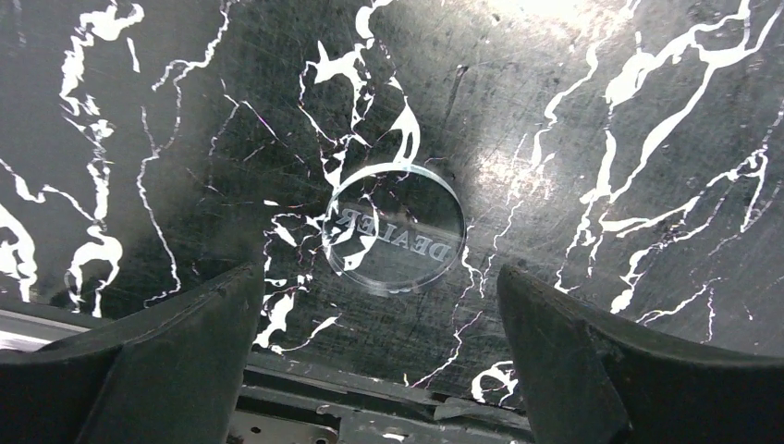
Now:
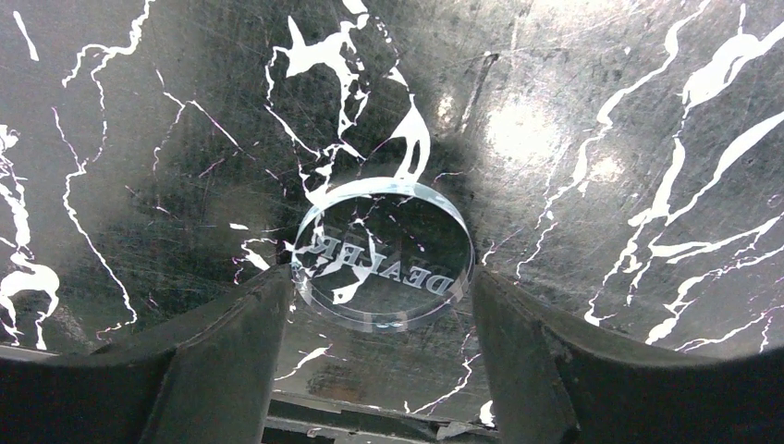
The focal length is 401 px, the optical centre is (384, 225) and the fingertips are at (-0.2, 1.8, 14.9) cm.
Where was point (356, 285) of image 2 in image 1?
[362, 253]
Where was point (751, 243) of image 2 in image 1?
[681, 219]
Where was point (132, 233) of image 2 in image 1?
[186, 208]
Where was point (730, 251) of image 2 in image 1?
[666, 226]
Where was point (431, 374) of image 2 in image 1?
[426, 344]
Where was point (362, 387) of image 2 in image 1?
[367, 358]
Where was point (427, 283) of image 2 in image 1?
[430, 250]
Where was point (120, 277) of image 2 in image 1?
[171, 248]
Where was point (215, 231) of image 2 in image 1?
[252, 207]
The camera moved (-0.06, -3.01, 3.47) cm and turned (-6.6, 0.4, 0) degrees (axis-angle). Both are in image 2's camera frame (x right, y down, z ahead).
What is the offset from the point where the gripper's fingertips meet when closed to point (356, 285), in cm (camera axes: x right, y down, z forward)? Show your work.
Match in image 1: (362, 253)
Lens distortion: small
Without the rotation = (362, 253) rotated by (6.6, -0.4, 0) degrees = (359, 207)
Disparity in y = 207 - 285 = -78 px
Pixels from centre = 207 - 225 = -18 px
Depth = (focal length * move down - pixels from centre * move ahead) / disparity = (401 * (-3.01) - (-18) * 3.47) / (-78) = (-1207.01 - (-62.46)) / (-78) = -1144.55 / (-78) = 14.7 cm
Right of the camera = (x - centre x) * depth / focal length = (356 - 384) * 14.7 / 401 = -1.0 cm
Down from the camera = (y - centre y) * depth / focal length = (285 - 225) * 14.7 / 401 = 2.2 cm
From the fingertips = (right, down, depth) - fingertips = (-1.0, 2.2, 14.7) - (-0.2, 1.8, 14.9) = (-0.8, 0.4, -0.2) cm
Would the fingertips close on that exact spot? yes
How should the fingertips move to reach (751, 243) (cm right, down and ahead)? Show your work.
Match in image 1: (681, 219)
Lens distortion: small
Without the rotation = (681, 219) rotated by (6.6, -0.4, 0) degrees = (679, 173)
Disparity in x = 679 - 751 = -72 px
Pixels from centre = 679 - 384 = 295 px
Depth = (focal length * move right - pixels from centre * move ahead) / disparity = (401 * (-0.06) - 295 * 3.47) / (-72) = (-24.06 - 1023.65) / (-72) = -1047.71 / (-72) = 14.6 cm
Right of the camera ≈ 13.6 cm
Down from the camera ≈ 0.6 cm
From the fingertips = (right, down, depth) - fingertips = (13.6, 0.6, 14.6) - (-0.2, 1.8, 14.9) = (13.8, -1.2, -0.3) cm
Would the fingertips close on that exact spot? no
